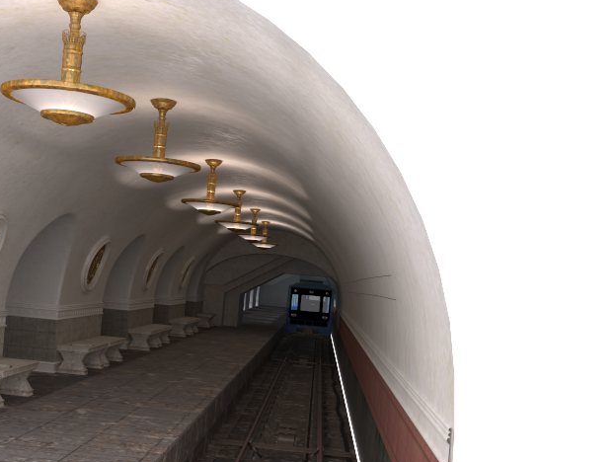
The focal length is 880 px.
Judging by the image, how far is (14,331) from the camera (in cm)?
1561

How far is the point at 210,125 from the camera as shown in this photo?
11.6 meters

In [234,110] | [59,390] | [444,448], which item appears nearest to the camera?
[444,448]

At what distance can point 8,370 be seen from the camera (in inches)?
453

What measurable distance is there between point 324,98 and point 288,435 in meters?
11.4

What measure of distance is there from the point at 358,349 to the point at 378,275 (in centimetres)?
708

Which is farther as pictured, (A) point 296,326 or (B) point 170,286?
(A) point 296,326

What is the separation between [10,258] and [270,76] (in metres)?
7.15

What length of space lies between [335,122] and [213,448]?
32.6 ft

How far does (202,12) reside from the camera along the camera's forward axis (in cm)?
618

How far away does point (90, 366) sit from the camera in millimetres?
16869

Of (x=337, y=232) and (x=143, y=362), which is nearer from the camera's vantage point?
(x=337, y=232)

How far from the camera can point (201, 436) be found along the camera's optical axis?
13029mm

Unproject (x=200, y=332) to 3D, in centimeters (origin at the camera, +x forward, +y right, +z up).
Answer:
(3073, -379, -359)

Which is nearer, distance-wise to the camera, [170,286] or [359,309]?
[359,309]

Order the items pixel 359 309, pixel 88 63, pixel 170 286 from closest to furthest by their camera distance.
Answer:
pixel 88 63 → pixel 359 309 → pixel 170 286

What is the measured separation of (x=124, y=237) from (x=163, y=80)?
10060mm

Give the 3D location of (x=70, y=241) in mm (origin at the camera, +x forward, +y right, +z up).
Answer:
(15333, -4226, -177)

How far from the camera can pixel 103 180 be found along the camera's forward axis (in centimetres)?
1408

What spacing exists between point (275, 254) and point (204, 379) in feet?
57.6

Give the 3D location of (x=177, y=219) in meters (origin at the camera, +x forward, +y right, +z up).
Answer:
(21.92, -3.29, 0.29)

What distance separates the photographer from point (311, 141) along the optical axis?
8.70 meters

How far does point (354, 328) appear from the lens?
63.0 ft
